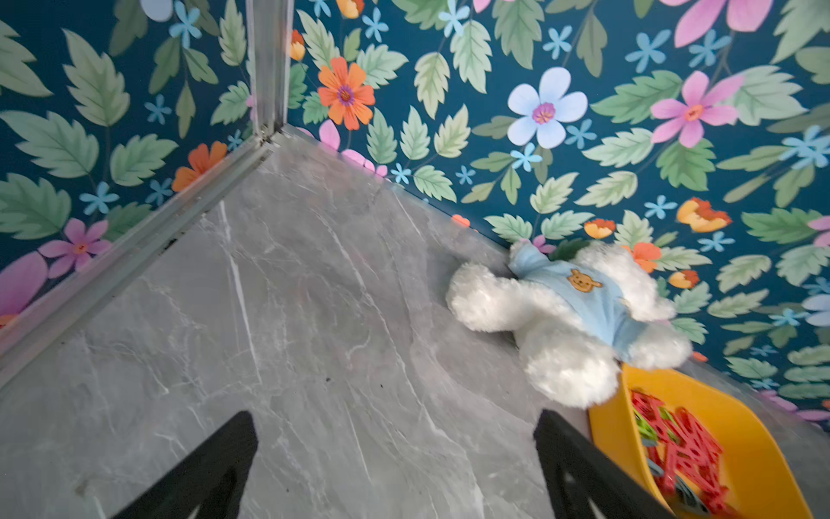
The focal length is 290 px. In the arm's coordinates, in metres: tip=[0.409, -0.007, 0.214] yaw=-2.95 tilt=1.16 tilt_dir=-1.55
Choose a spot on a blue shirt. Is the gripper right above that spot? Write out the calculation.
Blue shirt: at (589, 290)
Going straight down, the gripper lands at: (313, 471)
Offset right in the image: about 0.270 m
Offset up in the image: about 0.164 m
Image right, in the arm's axes = (cos(yaw), sin(yaw)) = (cos(-2.95), sin(-2.95)) = (-0.982, -0.190)
Image up, in the arm's axes = (-sin(yaw), cos(yaw)) = (0.190, -0.982)
Move = offset right * image right + offset up * image up = 0.270 * (-0.982, -0.190) + 0.164 * (0.190, -0.982) = (-0.234, -0.212) m
Target = tip + move = (0.409, -0.007) + (-0.234, -0.212) = (0.175, -0.219) m
Length of the move = sqrt((-0.234)^2 + (-0.212)^2) = 0.316 m
Lined up (within 0.02 m)? 0.316 >= 0.02, so no
